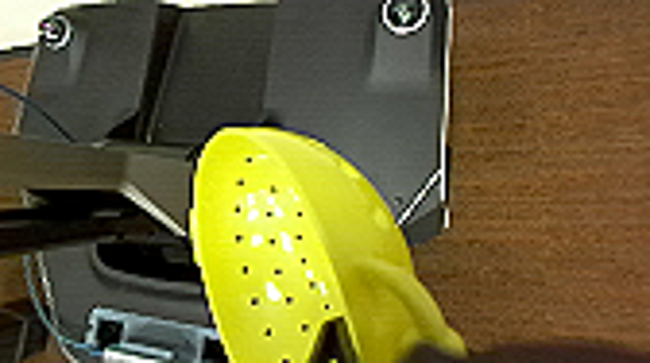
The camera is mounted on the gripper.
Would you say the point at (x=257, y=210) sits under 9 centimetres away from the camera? no
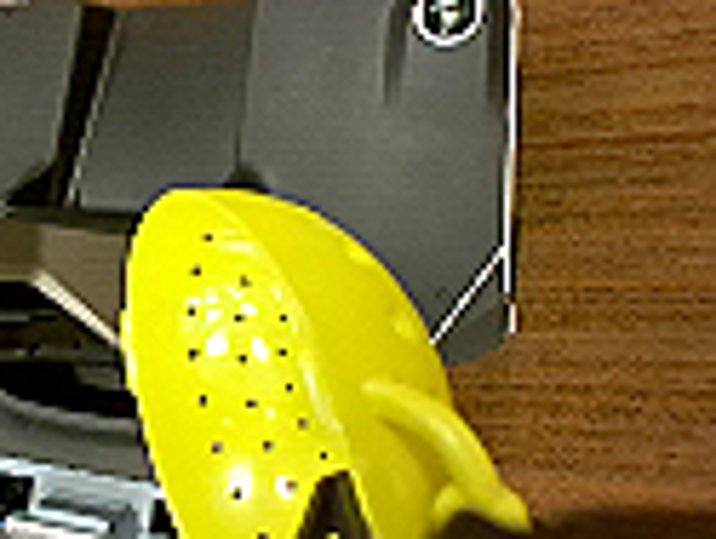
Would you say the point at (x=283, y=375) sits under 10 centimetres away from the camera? no
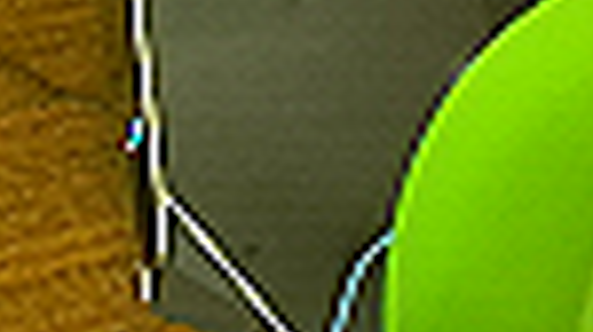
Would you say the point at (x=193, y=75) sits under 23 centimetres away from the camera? no
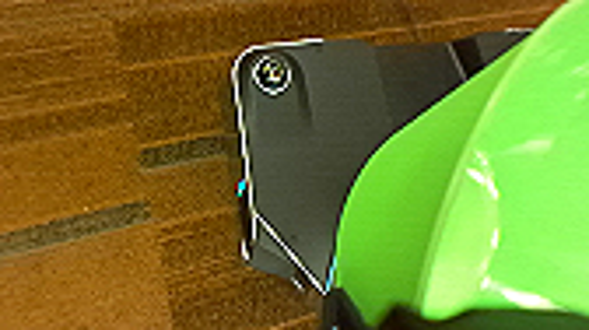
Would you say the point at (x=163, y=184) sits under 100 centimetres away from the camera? yes
